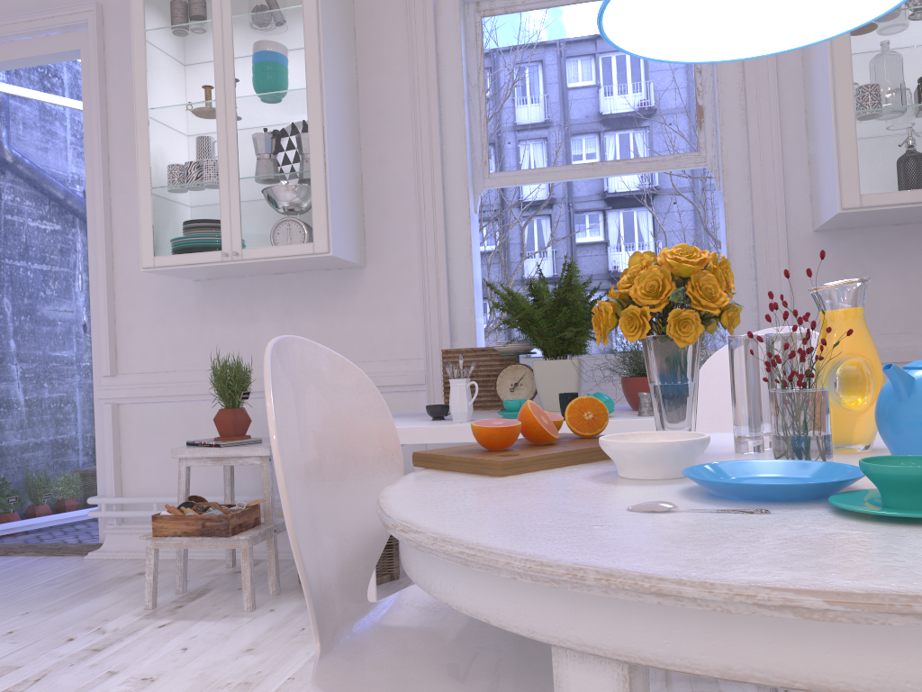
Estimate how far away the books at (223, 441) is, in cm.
306.9
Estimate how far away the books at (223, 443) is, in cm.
306.9
